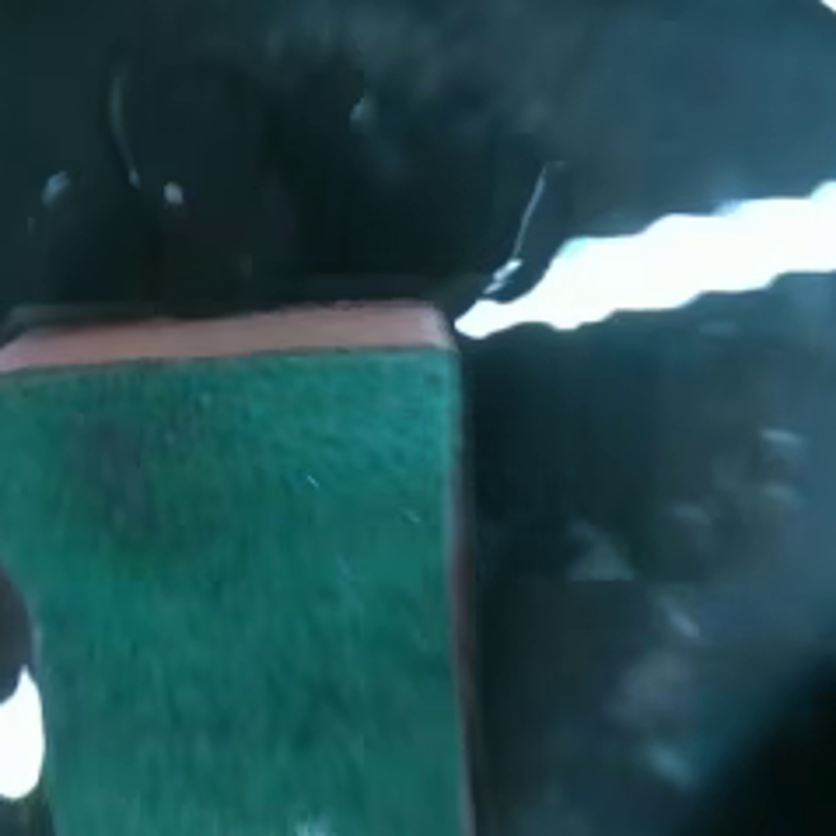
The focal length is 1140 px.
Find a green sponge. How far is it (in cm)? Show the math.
Position in the image: (211, 463)
Edges: (44, 689), (459, 656)
Span in the image = sqrt((459 - 44)^2 + (689 - 656)^2) = 416 px
True span: about 5.0 cm
Depth = focal length * true span / span in the image = 1140 * 5.0 / 416 = 13.7 cm
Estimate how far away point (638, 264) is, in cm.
14.7
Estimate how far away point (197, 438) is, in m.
0.127
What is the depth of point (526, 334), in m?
0.150
